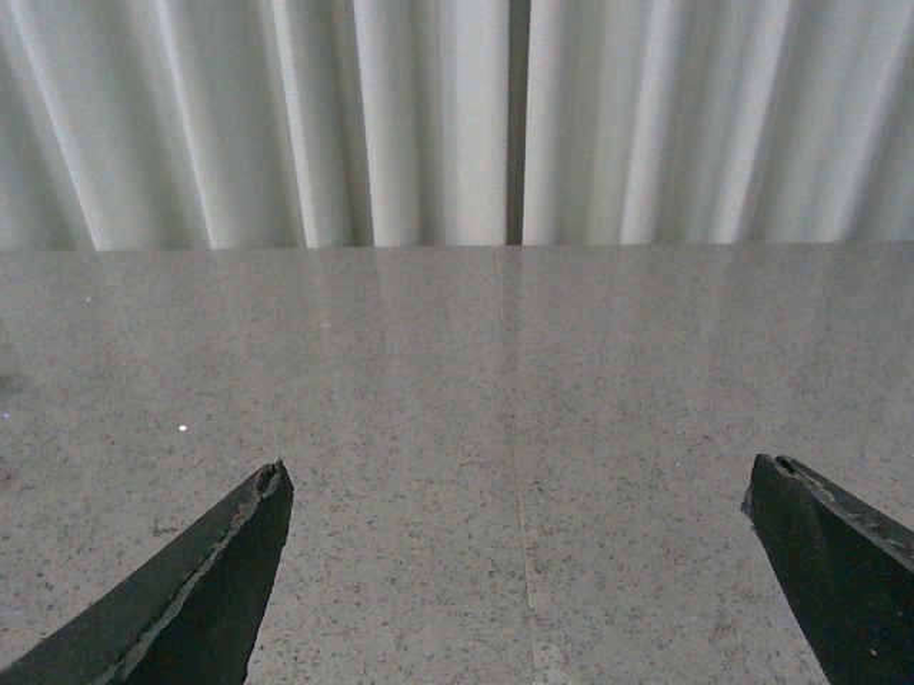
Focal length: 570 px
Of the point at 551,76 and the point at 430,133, the point at 430,133 is lower.
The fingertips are 0.16 m off the work surface.
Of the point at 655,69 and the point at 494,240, the point at 494,240 is lower.
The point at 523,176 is 0.07 m above the work surface.
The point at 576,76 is 0.17 m above the work surface.
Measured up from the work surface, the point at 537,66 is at 0.18 m.
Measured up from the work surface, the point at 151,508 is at 0.00 m.
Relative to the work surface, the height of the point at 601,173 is 0.07 m.
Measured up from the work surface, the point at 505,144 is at 0.11 m.
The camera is 0.23 m above the work surface.
